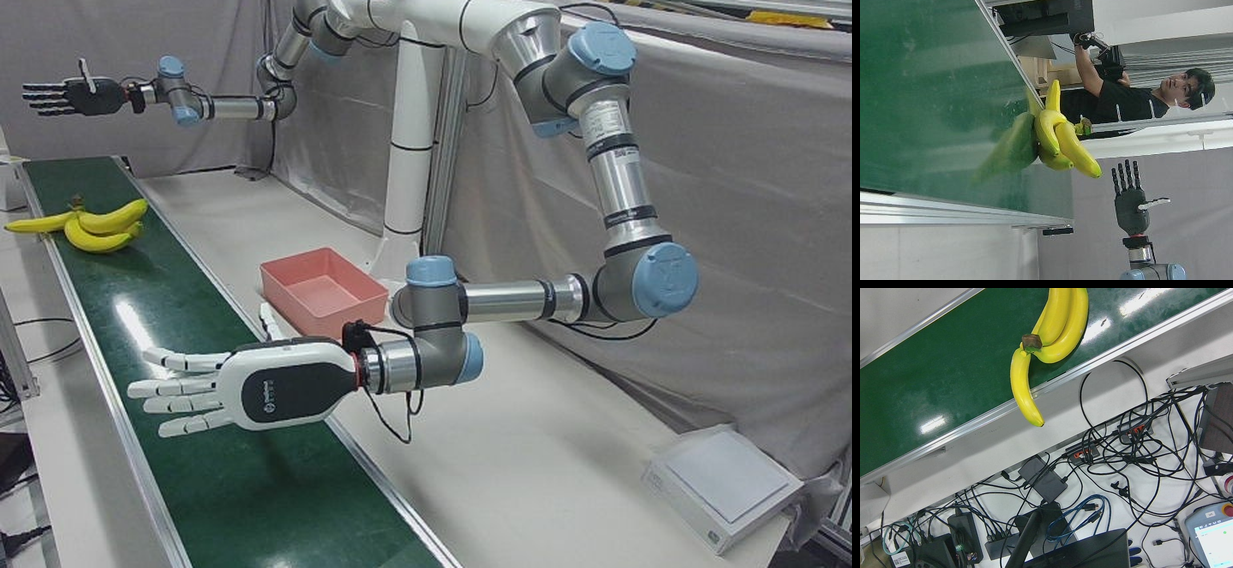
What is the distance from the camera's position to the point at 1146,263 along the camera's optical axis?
4.247 feet

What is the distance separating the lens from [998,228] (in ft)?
3.950

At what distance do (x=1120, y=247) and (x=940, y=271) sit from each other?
1090 mm

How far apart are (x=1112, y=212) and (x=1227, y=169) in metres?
0.516

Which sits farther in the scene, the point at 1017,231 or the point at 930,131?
the point at 1017,231

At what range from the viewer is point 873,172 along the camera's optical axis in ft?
0.792

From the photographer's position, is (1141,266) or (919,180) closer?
(919,180)

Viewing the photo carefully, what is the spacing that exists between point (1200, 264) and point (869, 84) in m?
1.661

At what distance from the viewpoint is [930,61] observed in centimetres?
34.0

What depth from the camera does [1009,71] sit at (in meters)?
0.650

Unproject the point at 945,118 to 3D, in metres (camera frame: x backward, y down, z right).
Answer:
(-0.360, -0.019, -0.092)

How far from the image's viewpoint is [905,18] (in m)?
0.302

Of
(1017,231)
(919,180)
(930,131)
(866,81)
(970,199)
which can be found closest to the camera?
(866,81)

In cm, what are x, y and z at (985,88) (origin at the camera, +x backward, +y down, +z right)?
(-50.2, -6.5, -7.7)

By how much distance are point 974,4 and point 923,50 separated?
18.0 cm

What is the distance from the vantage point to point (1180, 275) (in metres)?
1.242

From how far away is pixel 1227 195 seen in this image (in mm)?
1653

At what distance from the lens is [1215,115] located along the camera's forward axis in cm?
169.4

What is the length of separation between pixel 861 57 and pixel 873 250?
0.423 meters

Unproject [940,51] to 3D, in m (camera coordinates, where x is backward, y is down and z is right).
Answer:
(-0.364, -0.081, -0.097)

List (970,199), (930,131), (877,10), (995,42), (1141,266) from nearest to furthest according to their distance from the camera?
1. (877,10)
2. (930,131)
3. (970,199)
4. (995,42)
5. (1141,266)

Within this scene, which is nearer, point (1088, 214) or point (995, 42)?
point (995, 42)

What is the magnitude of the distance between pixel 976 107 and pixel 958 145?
0.083 metres
